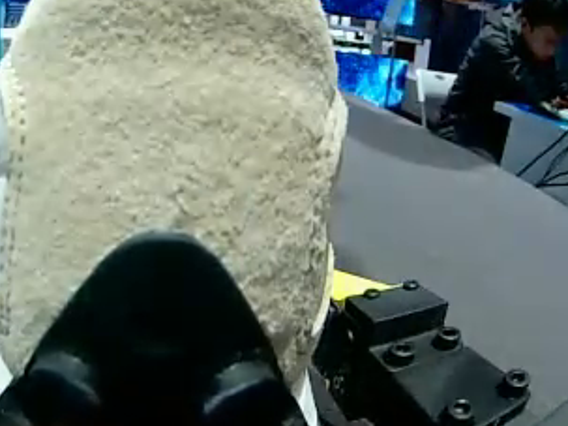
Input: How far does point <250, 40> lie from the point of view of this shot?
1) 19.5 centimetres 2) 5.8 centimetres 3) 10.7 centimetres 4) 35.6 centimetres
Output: 2
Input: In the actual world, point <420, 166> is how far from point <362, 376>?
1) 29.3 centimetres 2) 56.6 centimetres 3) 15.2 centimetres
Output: 1
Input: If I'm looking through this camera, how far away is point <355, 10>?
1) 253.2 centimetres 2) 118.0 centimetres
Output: 1
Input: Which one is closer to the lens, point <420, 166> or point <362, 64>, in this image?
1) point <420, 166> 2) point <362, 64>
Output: 1
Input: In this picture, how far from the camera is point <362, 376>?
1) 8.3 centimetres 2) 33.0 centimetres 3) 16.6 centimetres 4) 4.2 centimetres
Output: 1
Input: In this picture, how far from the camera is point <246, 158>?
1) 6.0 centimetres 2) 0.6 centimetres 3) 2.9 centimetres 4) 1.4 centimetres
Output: 1
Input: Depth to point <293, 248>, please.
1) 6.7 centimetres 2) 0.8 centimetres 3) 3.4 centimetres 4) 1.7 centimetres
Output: 1
